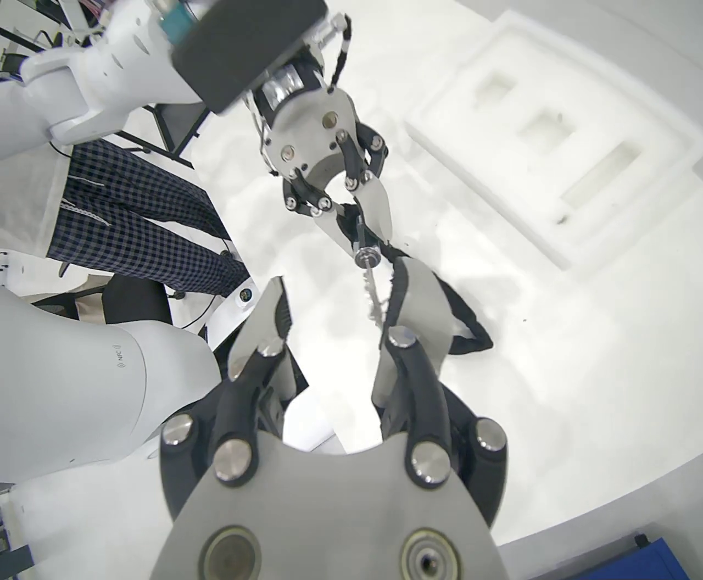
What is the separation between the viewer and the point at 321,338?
0.469 m

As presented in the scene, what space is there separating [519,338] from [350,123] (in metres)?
0.331

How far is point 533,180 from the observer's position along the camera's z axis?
12.26 inches

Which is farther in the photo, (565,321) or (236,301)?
(236,301)

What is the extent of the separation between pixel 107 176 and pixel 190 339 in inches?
22.61

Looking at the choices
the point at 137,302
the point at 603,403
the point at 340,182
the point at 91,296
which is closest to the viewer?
the point at 603,403

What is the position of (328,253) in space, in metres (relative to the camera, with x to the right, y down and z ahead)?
(-0.024, -0.041, 0.476)

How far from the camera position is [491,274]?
0.355 m

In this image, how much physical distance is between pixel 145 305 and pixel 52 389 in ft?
2.580

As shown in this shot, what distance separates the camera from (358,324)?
1.440ft

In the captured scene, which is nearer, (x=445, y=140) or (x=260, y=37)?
(x=260, y=37)

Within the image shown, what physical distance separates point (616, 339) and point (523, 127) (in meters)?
0.284

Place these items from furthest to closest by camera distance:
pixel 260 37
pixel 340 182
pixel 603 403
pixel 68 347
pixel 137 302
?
pixel 137 302, pixel 340 182, pixel 68 347, pixel 603 403, pixel 260 37

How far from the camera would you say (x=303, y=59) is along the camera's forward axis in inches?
7.53

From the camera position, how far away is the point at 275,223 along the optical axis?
53.7 centimetres

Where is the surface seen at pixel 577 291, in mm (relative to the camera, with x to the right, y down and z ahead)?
(295, 19, 308)

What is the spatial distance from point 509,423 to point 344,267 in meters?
0.330

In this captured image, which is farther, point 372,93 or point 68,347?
point 372,93

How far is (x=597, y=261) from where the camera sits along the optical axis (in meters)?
0.300

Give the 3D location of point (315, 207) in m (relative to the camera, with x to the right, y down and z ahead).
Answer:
(-0.020, -0.054, 0.206)

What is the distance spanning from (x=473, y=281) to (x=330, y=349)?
25.6cm

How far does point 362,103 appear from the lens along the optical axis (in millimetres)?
465

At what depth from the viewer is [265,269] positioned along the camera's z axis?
1.772 feet
